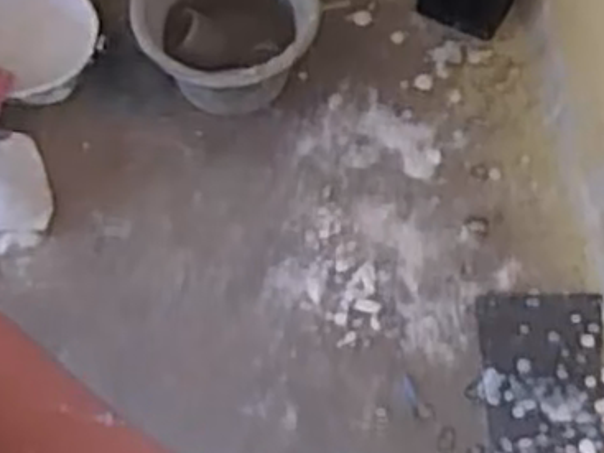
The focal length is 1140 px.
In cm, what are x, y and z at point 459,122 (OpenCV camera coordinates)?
(23.4, -15.4, 167.4)

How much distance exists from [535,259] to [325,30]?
46.4cm

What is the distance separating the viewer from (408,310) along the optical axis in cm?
155.9

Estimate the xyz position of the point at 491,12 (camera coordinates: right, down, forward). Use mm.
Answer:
(279, -315, 1654)

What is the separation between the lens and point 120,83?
1670mm

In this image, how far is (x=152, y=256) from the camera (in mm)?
1584

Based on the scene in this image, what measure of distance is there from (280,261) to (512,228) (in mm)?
337

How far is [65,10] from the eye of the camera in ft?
5.509

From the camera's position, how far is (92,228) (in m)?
1.590

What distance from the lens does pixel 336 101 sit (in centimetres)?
169.2

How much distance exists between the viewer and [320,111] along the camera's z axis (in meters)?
1.677

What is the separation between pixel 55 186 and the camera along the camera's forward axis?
5.255 ft

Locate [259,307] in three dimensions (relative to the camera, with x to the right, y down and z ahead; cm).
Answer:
(-5.7, 10.8, 156.1)

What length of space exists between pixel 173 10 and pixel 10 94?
256 mm

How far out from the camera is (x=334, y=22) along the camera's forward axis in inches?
67.76
